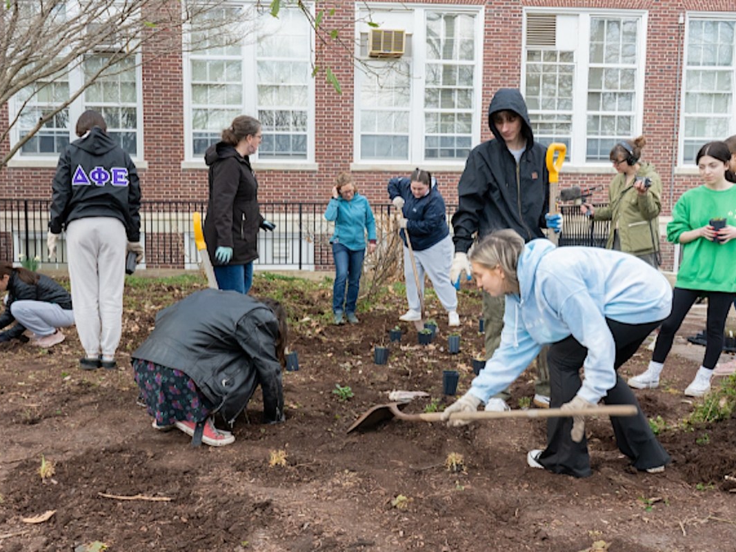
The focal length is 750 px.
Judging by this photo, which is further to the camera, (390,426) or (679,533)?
(390,426)

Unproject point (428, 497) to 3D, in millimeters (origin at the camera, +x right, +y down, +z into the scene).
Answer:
(291, 1058, 3591)

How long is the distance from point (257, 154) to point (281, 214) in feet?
4.16

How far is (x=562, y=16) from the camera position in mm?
14895

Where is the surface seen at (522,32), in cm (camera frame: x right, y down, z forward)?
(305, -479, 1475)

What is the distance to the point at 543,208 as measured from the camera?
4.91 meters

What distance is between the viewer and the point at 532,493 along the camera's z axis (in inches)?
144

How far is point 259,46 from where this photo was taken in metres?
14.4

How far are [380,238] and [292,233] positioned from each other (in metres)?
4.10

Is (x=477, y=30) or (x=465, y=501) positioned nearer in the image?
(x=465, y=501)

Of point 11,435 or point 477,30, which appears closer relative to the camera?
point 11,435

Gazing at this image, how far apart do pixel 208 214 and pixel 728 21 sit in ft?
43.9

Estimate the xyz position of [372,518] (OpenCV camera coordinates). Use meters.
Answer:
(0.02, 1.10, 3.40)

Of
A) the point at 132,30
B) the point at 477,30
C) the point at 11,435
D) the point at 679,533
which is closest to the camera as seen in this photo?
the point at 679,533

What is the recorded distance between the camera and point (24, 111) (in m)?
14.4

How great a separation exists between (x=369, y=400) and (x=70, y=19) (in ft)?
23.1

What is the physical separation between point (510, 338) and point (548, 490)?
2.50ft

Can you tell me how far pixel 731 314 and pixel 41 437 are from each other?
279 inches

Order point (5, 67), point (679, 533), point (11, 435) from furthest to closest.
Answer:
point (5, 67) > point (11, 435) > point (679, 533)

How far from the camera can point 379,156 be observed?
49.2 feet

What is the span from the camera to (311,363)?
668 centimetres

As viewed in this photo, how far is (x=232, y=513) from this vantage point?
3408 mm

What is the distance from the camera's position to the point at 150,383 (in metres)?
4.21
